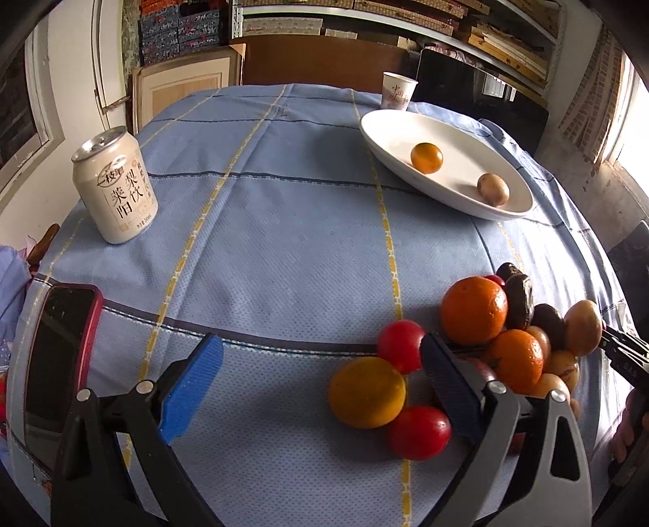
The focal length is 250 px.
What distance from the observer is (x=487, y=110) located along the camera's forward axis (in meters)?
1.022

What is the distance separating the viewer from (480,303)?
12.3 cm

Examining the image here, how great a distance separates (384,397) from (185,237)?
18.2 centimetres

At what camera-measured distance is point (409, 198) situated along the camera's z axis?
0.240m

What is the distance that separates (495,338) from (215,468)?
17.6 centimetres

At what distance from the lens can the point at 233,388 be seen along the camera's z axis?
0.122 metres

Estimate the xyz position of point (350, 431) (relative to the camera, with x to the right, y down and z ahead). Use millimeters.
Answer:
(16, 88, 113)

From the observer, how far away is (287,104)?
15.50 inches

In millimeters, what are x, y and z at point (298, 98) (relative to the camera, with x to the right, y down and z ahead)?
(-47, -347, 427)

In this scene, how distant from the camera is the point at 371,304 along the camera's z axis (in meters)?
0.164

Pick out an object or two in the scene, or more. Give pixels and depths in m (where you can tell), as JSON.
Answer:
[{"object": "plate", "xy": [390, 138], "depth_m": 0.309}, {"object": "paper cup", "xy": [398, 91], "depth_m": 0.386}, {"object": "red-cased phone", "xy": [61, 357]}, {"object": "cream drink can", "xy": [116, 187], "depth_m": 0.133}, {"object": "yellow-orange fruit", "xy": [367, 392], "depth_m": 0.100}]

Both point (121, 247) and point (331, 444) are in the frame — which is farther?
point (121, 247)

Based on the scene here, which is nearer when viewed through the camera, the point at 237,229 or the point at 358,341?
the point at 358,341

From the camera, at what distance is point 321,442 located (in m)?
0.108

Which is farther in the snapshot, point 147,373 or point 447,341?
point 447,341

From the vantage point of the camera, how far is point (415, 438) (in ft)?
0.301

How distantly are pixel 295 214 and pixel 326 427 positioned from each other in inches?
6.41

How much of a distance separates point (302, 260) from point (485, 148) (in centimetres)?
37.6
